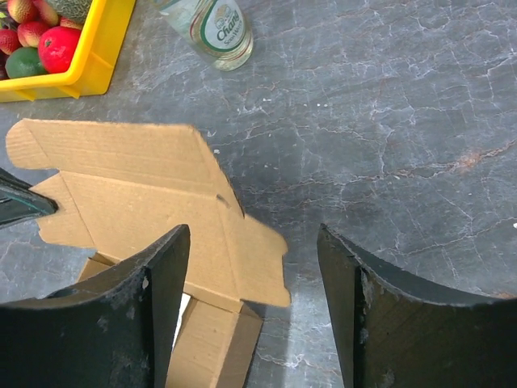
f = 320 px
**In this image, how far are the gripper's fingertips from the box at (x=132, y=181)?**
about 0.108 meters

